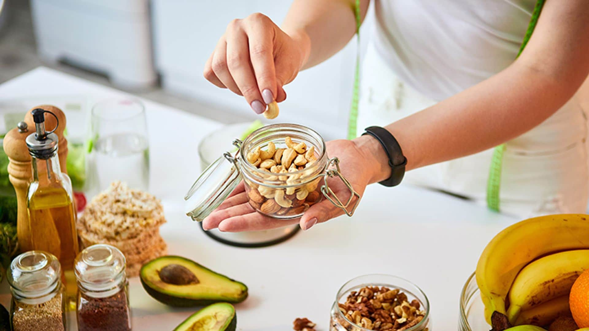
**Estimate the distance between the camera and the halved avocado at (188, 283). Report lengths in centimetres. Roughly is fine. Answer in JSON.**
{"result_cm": 104}

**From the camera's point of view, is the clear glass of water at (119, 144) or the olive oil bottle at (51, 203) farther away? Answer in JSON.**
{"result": "clear glass of water"}

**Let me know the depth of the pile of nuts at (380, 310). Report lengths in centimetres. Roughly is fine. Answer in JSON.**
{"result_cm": 98}

